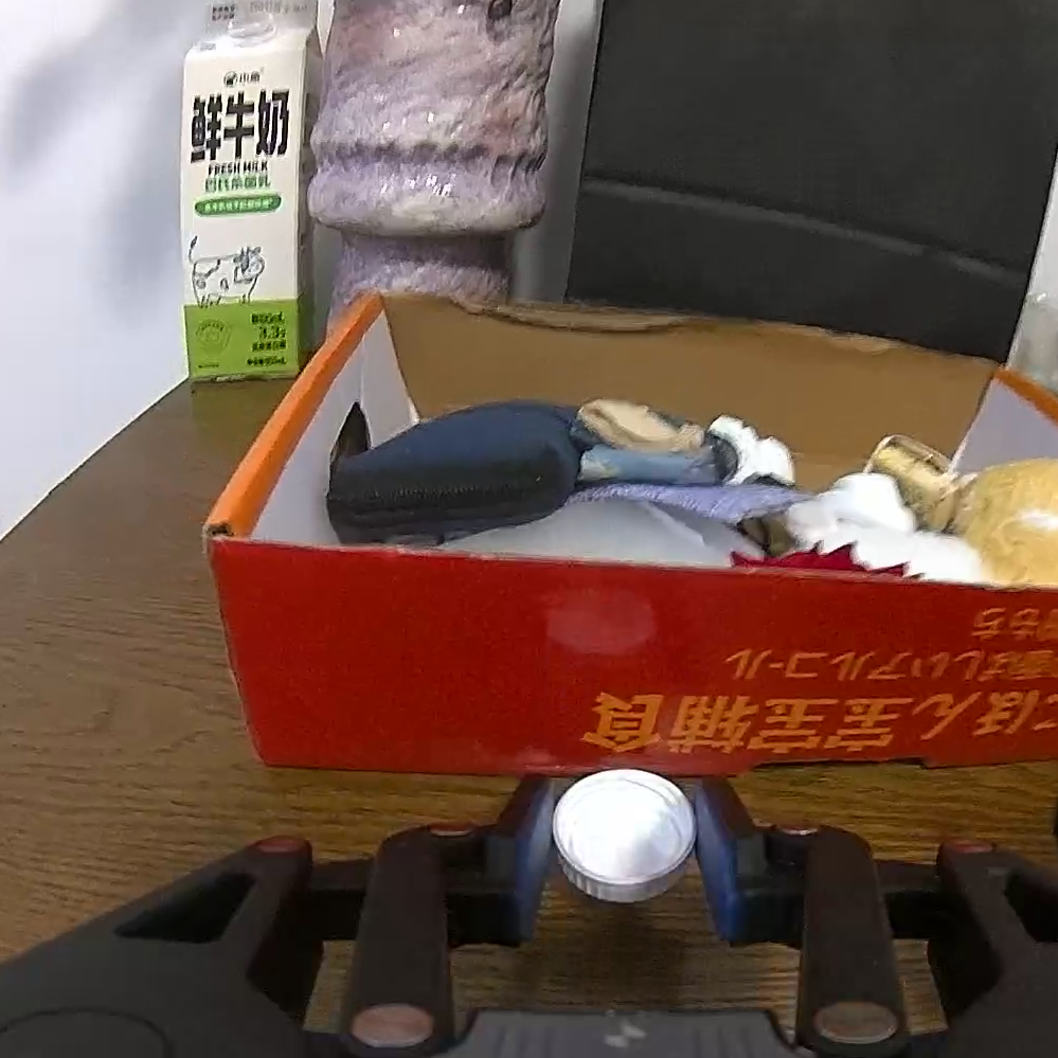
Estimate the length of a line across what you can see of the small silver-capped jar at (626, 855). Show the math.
True span ≈ 2.4 cm
Edge pixels: (615, 770), (633, 904)
Apparent span = √((633 − 615)² + (904 − 770)²) = 135 px
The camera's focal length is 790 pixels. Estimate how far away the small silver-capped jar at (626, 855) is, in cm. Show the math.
Depth = focal length × true span ÷ apparent span = 790 × 2.4 ÷ 135 = 14.0 cm
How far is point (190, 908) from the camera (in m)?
0.077
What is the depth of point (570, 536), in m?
0.224
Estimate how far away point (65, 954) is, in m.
0.058
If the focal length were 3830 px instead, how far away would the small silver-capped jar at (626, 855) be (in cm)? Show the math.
Depth = focal length × true span ÷ apparent span = 3830 × 2.4 ÷ 135 = 68.1 cm
